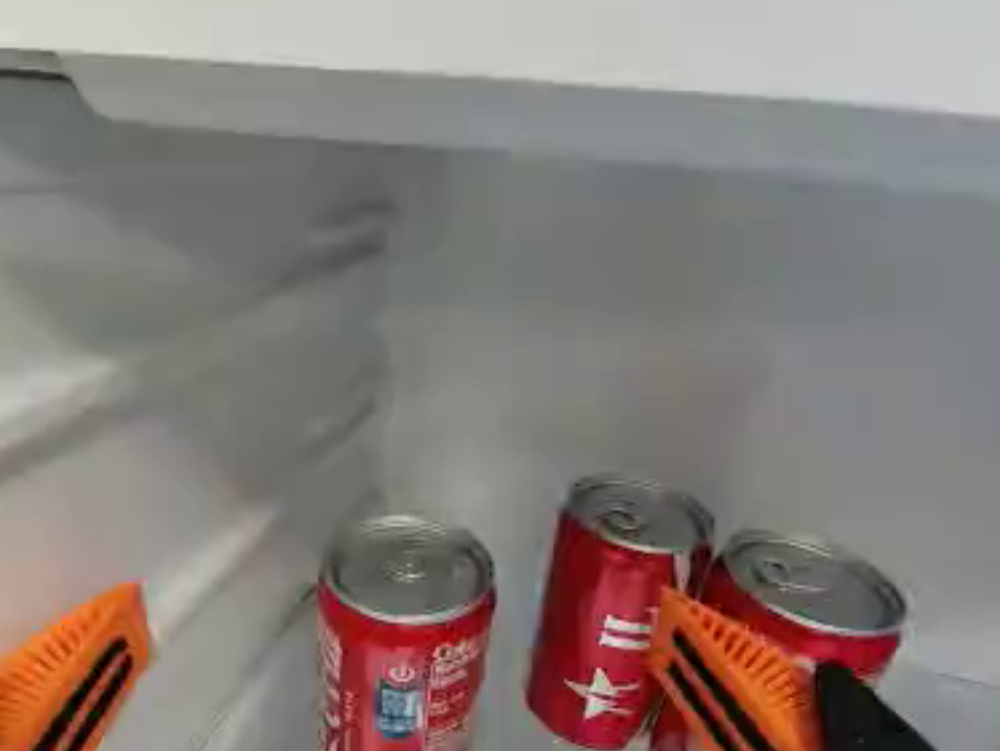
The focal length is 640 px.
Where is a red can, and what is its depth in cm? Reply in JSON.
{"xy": [629, 538], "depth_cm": 22.3}
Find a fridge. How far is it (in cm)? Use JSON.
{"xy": [70, 193], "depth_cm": 14.3}
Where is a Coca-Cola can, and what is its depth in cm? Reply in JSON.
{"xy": [800, 591], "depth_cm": 20.4}
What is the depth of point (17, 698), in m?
0.13
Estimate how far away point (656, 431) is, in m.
0.35
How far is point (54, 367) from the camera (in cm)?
14.8
